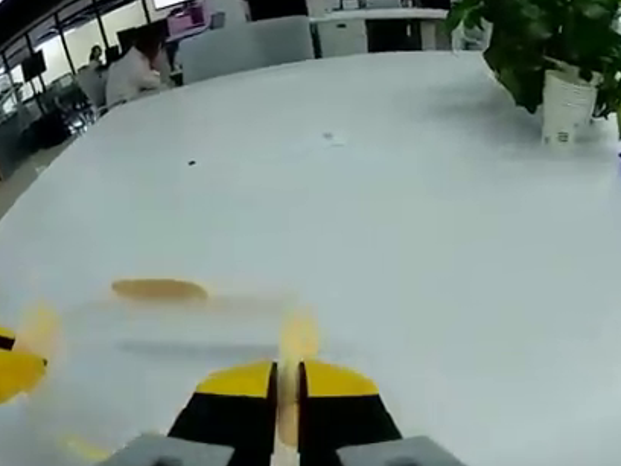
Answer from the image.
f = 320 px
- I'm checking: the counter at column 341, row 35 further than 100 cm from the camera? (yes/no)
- yes
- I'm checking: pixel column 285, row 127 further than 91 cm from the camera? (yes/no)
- no
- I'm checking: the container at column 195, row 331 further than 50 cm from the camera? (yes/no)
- no
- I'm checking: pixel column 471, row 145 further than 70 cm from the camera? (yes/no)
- no
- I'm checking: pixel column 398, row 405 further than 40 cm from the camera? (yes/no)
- no
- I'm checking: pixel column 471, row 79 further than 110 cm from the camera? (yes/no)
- no
